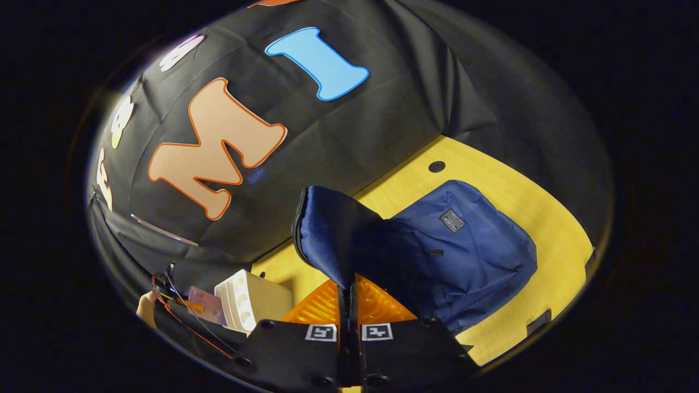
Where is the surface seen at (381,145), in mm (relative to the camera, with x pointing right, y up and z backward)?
(94, 191, -495)

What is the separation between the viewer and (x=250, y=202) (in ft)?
1.476

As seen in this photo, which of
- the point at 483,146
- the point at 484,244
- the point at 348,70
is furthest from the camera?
the point at 483,146

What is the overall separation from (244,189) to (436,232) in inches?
19.08

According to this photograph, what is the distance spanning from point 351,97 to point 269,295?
2.097ft

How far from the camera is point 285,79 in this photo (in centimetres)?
31.2

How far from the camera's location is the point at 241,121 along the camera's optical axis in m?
0.326

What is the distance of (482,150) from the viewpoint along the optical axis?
47.7cm

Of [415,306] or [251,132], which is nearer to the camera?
[415,306]

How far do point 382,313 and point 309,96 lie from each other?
0.480m

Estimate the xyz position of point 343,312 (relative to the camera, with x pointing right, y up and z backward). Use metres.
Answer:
(-0.003, -0.067, -0.075)

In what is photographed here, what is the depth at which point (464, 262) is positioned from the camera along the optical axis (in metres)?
0.216

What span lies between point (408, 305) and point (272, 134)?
505 mm

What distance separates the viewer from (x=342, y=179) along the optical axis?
51.8 centimetres

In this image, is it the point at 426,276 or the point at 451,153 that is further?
the point at 451,153

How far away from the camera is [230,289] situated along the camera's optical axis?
0.387m

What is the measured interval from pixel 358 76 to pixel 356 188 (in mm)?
389

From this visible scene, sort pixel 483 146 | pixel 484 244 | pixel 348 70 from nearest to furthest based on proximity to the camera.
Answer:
pixel 484 244
pixel 348 70
pixel 483 146

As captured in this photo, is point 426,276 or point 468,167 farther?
point 468,167

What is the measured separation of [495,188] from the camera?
32.0cm

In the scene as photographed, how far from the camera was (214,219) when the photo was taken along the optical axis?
0.420 meters

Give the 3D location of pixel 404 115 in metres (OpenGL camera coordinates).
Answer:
(0.165, 0.297, -0.454)

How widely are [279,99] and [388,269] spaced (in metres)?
0.499
